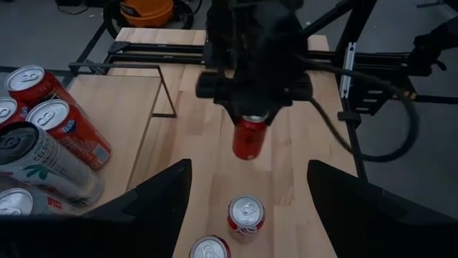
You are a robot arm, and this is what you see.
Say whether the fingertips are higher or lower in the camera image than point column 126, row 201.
The fingertips are higher in the camera image.
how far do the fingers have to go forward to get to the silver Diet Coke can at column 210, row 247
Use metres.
Roughly 0.17 metres ahead of the tips.
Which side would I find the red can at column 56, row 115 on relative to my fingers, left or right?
Left, I think.
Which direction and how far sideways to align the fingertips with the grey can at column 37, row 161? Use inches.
Roughly 9 inches to the left for the grey can at column 37, row 161.
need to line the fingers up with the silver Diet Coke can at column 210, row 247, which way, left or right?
Easy: left.
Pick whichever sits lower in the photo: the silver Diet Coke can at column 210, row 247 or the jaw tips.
In the photo, the silver Diet Coke can at column 210, row 247 appears lower than the jaw tips.
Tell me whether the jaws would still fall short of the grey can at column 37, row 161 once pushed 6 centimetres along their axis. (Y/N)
Y
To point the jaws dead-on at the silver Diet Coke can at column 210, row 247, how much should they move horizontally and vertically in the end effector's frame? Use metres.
The alignment correction needed for the silver Diet Coke can at column 210, row 247 in the tool frame is 0.04 metres to the left and 0.23 metres down.
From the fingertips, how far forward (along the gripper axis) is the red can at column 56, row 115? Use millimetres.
About 199 millimetres.
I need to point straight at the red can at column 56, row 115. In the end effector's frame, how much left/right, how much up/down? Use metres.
To line the gripper up with the red can at column 56, row 115 in its own frame, it should move 0.25 metres to the left and 0.03 metres down.
